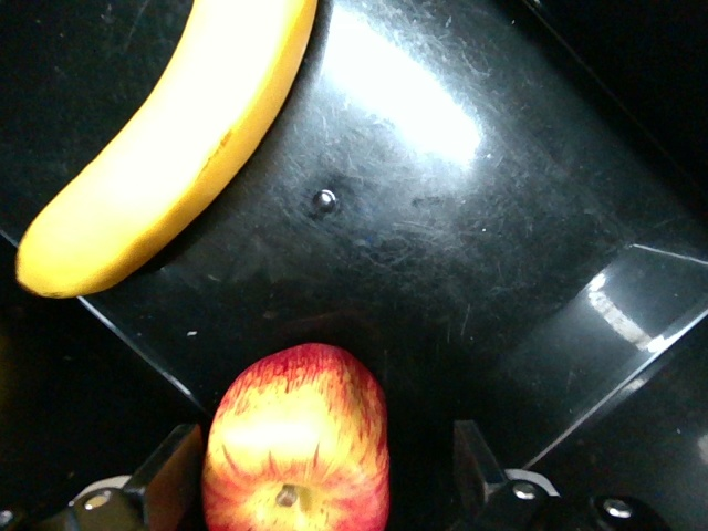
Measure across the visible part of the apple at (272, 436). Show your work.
Physical size ≈ 5.9 cm
Opposite edges: (209, 436), (385, 436)
Apparent size = 385 - 209 = 176 px
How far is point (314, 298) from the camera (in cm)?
18.8
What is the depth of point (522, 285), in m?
0.182
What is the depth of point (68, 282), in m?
0.158
